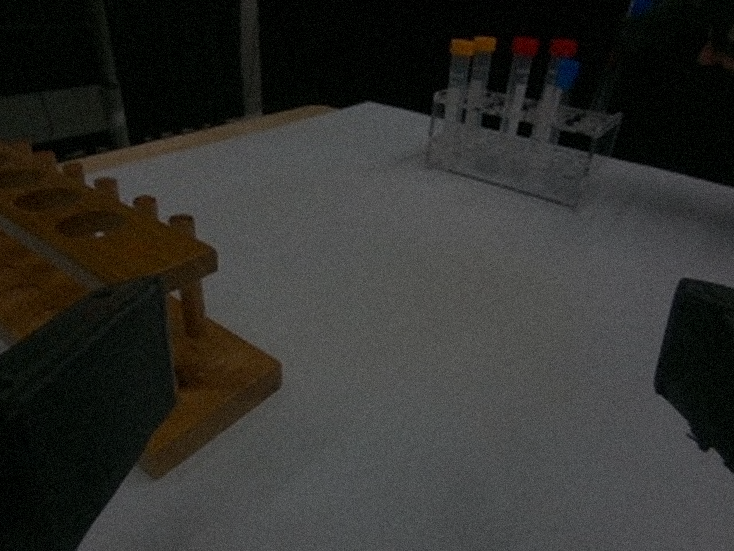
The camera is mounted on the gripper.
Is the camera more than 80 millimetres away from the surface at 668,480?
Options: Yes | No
Yes

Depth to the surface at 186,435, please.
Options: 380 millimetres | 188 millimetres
188 millimetres

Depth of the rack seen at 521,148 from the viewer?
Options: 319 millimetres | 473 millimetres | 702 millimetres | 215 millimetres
473 millimetres

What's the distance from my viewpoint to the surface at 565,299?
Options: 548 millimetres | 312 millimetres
312 millimetres

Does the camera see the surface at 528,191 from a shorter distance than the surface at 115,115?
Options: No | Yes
Yes

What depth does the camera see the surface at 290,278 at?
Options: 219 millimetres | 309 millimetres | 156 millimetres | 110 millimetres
309 millimetres

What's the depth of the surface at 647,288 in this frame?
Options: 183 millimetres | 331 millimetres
331 millimetres

